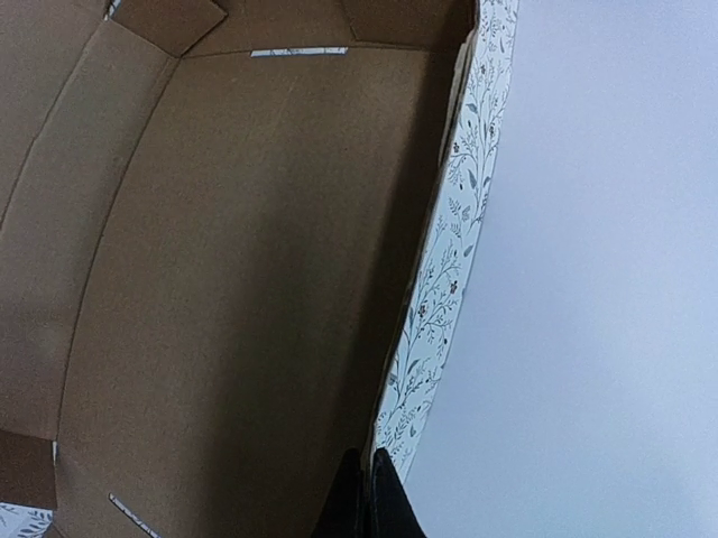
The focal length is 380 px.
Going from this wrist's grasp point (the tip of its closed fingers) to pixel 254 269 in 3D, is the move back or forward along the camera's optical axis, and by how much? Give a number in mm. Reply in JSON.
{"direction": "forward", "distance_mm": 63}

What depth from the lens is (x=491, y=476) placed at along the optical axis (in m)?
0.459

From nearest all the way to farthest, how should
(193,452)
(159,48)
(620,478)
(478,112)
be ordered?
(193,452)
(159,48)
(620,478)
(478,112)

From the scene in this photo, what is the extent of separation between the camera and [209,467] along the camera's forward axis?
0.490ft

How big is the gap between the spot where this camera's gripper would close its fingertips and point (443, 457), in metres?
0.493

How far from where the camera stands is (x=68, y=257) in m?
0.179

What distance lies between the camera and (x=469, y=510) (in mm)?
466

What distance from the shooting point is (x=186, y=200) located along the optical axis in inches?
6.98

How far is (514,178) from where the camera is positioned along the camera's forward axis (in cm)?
51.9

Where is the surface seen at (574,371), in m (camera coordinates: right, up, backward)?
(0.271, -0.132, -0.420)

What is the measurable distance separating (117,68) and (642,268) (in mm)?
550

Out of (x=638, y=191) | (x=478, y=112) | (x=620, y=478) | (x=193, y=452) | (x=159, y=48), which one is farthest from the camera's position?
(x=478, y=112)

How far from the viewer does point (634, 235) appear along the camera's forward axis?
396mm

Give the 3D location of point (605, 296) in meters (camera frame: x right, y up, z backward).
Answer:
(0.306, -0.037, -0.412)

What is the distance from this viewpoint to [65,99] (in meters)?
0.162

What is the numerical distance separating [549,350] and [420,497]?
0.994 feet

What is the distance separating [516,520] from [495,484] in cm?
6.4

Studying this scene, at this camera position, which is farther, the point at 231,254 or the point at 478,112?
the point at 478,112

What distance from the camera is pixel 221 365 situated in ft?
0.507

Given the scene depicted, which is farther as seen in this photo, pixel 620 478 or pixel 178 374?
pixel 620 478

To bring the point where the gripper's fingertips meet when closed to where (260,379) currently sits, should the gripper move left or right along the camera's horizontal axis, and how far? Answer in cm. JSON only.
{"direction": "left", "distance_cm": 4.2}

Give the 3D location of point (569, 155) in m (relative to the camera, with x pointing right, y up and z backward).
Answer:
(0.292, 0.157, -0.468)

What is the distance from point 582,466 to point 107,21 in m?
0.632

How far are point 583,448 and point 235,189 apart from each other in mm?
486

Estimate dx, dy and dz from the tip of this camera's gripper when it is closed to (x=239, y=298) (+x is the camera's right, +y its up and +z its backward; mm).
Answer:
(-53, 39, -64)

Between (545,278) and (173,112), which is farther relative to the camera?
(545,278)

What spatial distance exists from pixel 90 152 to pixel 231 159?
99mm
